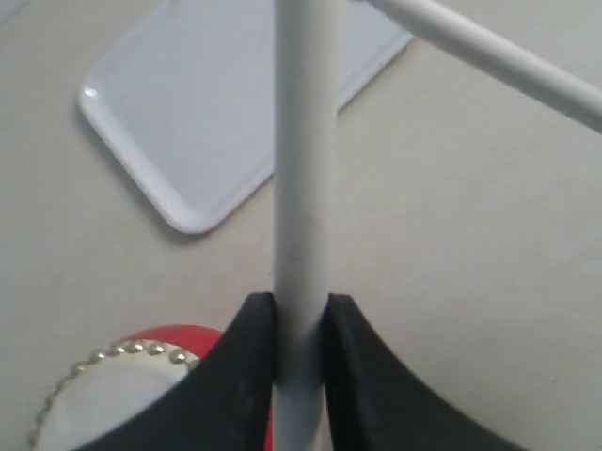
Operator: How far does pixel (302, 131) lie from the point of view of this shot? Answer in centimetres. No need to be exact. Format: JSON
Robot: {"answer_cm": 9}
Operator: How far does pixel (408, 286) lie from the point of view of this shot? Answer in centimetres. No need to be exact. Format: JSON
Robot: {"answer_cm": 31}
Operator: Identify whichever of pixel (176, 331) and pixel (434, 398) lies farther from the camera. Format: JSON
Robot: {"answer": "pixel (176, 331)"}
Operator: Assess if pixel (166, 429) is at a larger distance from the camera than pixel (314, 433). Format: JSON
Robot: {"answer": false}
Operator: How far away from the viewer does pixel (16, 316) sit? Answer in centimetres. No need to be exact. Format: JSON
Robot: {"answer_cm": 38}
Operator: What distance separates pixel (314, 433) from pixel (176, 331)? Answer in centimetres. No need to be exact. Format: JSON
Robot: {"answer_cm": 17}
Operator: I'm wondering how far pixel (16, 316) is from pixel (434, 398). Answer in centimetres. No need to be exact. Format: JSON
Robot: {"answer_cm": 40}
